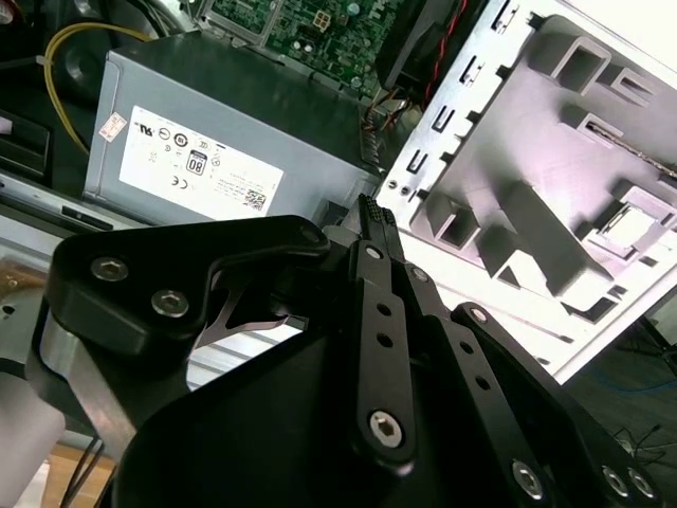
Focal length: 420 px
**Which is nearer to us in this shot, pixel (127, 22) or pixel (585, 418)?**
Pixel (585, 418).

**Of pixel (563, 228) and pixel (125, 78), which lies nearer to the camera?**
Pixel (125, 78).

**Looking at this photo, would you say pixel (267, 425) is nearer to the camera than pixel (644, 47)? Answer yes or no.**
Yes.

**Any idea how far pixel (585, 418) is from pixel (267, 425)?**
Approx. 2.7 in.

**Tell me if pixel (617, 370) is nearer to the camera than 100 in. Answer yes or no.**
Yes.

